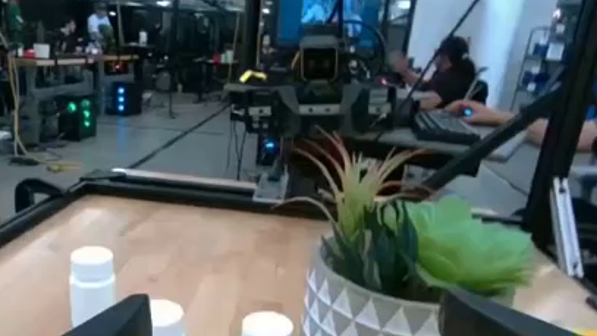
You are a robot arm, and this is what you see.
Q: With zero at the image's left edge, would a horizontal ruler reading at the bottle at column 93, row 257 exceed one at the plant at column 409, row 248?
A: no
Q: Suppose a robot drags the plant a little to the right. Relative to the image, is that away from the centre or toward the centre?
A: away from the centre
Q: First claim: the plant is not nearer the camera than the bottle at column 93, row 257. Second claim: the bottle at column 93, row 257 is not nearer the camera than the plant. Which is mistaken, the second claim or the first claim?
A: the first claim
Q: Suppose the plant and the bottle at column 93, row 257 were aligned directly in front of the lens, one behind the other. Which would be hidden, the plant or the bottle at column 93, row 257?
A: the bottle
